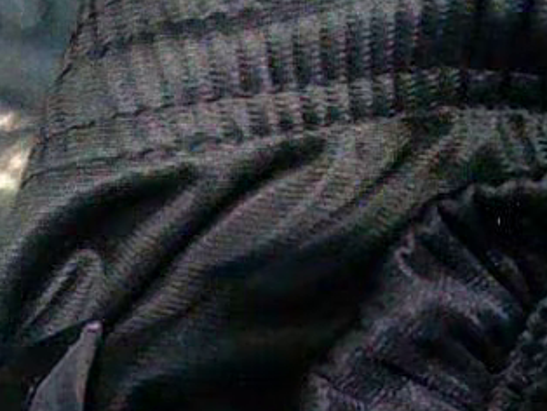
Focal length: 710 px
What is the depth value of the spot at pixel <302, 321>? 10.1 centimetres
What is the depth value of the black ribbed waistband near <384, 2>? 9.6 centimetres
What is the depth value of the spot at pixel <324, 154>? 10.1 centimetres
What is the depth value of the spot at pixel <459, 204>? 8.6 centimetres
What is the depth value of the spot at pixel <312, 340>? 10.2 centimetres
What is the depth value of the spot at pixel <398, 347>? 9.1 centimetres
